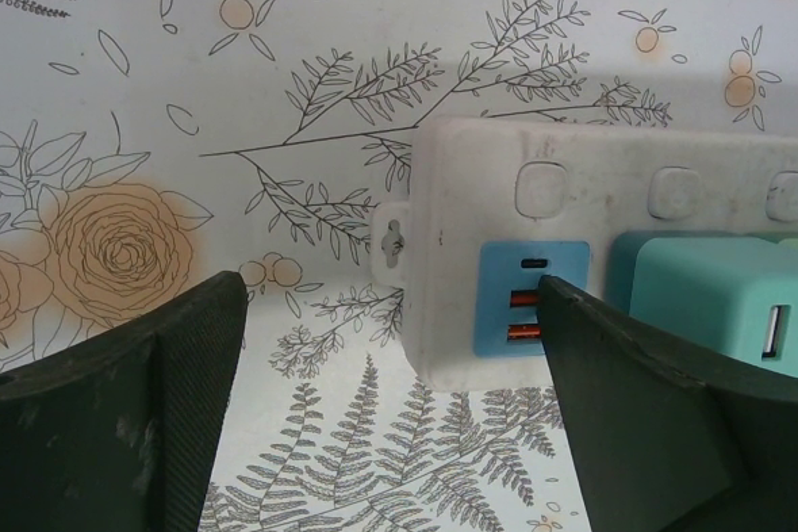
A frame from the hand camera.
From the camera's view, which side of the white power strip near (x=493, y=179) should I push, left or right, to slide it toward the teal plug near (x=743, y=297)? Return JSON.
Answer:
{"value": "left"}
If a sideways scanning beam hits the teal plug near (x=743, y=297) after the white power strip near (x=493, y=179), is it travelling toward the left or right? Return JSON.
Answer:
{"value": "right"}
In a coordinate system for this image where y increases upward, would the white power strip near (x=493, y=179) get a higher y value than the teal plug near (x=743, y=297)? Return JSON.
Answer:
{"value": "yes"}
